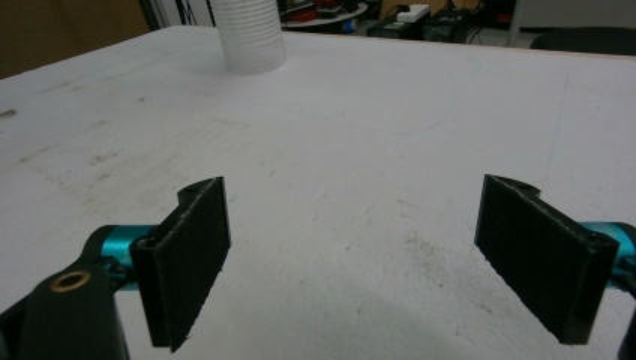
Along the camera's viewing axis, point <258, 305> is 14.2 cm out.
The range from the camera to point <428, 240> is 15.9 cm.
From the viewpoint of this photo, point <264, 125> is 26.9 cm away.
Point <581, 239> is at a depth of 6.3 cm.
Comparing point <263, 122> with point <39, 110>, the object at greater depth is point <39, 110>.
